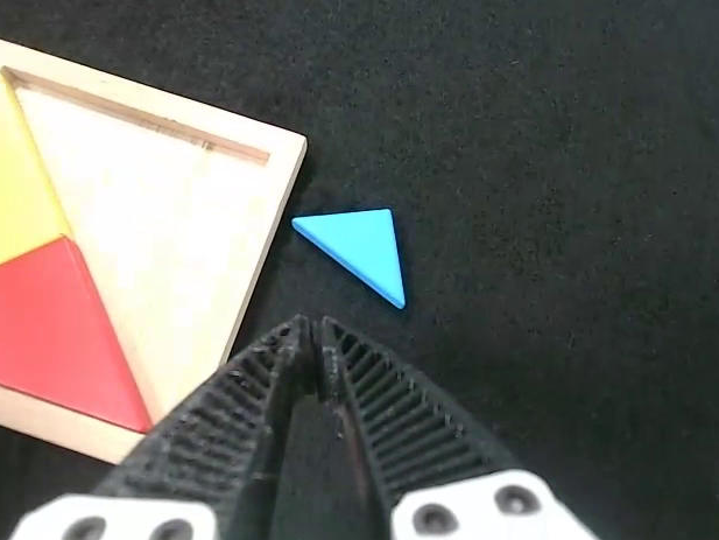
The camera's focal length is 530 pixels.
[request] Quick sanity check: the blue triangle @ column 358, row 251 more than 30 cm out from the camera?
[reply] no
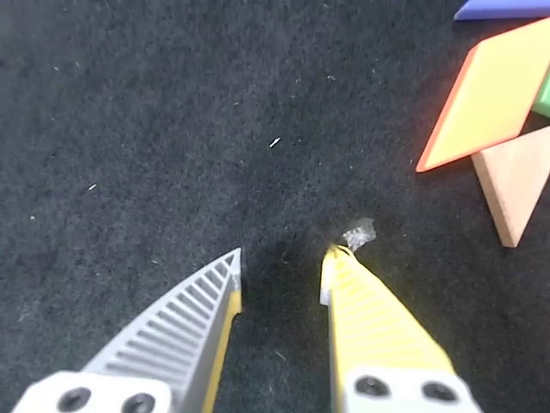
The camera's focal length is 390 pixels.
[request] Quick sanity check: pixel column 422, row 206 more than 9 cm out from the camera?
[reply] yes
